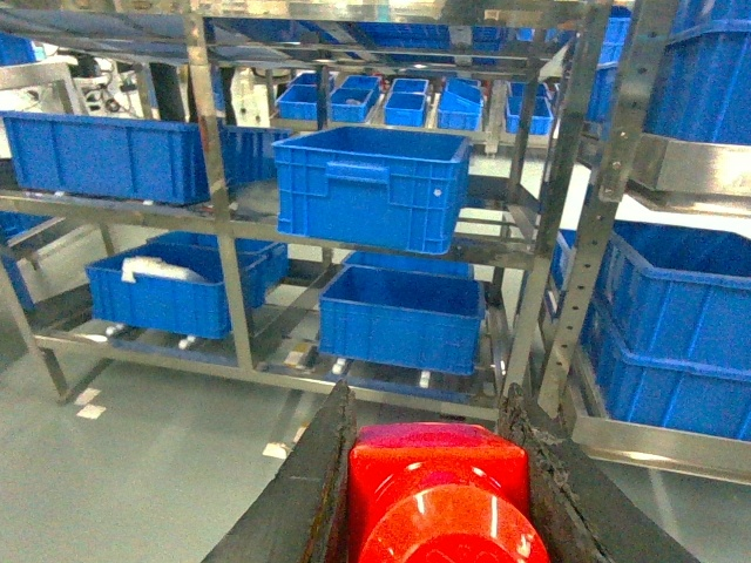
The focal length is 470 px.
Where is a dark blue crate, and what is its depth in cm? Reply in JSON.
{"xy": [407, 319], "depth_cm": 118.8}
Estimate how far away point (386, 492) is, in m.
0.078
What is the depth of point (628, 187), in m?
0.841
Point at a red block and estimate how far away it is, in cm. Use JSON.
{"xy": [439, 492], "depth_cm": 6.9}
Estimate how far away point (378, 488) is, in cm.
7.9
